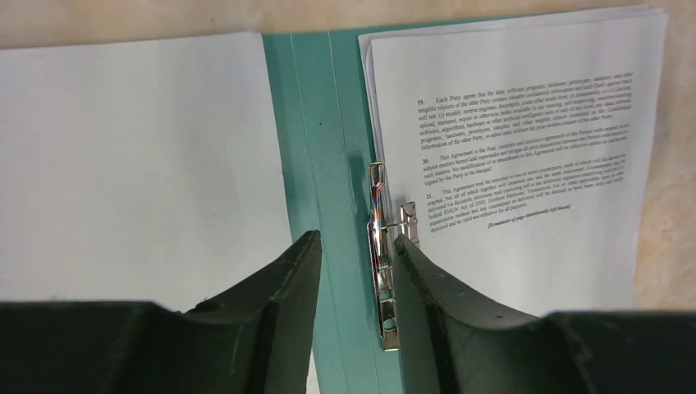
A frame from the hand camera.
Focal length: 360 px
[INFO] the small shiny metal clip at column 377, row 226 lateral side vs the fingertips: Right.
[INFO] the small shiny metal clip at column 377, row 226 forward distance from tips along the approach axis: 45 millimetres.
